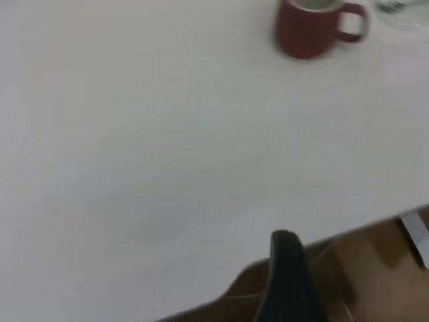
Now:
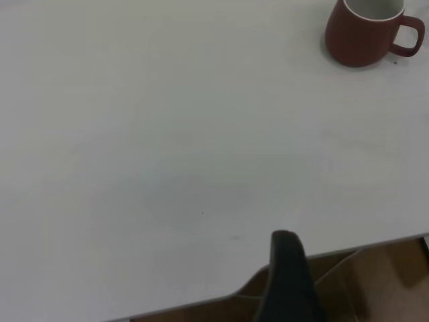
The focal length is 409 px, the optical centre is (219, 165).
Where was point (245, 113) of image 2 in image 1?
[207, 116]
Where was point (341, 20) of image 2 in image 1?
[286, 14]
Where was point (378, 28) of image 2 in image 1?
[322, 18]
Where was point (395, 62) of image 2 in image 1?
[344, 50]
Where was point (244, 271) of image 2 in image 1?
[227, 273]
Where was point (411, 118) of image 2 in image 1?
[366, 100]
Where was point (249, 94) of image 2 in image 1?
[207, 98]
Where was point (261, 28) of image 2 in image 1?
[210, 32]
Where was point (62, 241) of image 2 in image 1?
[36, 272]
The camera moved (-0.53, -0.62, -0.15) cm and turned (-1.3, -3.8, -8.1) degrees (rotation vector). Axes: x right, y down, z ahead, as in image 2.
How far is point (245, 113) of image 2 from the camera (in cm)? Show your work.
In image 1: (207, 116)
Lens distortion: small
With the camera's turn undone = (207, 116) rotated by (1.3, 3.8, 8.1) degrees = (242, 107)
Parallax in y = 107 − 113 = -6 px, too small to triangulate
Depth by eye ≈ 53.7 cm
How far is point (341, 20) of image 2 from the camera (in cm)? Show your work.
In image 1: (286, 14)
Lens distortion: small
With the camera's turn undone = (286, 14) rotated by (1.3, 3.8, 8.1) degrees = (337, 14)
Parallax in y = 14 − 20 = -6 px, too small to triangulate
Depth by eye ≈ 52.5 cm
